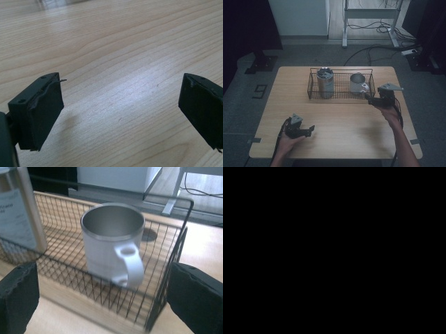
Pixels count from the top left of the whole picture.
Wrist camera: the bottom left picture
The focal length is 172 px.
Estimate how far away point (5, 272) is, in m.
0.32
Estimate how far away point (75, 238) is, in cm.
37.3
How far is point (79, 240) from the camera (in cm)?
36.6
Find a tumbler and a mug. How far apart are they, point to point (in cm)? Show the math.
Tumbler: at (9, 210), depth ≈ 25.3 cm
Mug: at (112, 241), depth ≈ 20.5 cm
Offset across the image ≈ 15.4 cm
Depth offset = 25.3 − 20.5 = 4.8 cm
Total distance = √(offset across the image² + depth offset²) = √(15.4² + 4.8²) = 16.1 cm
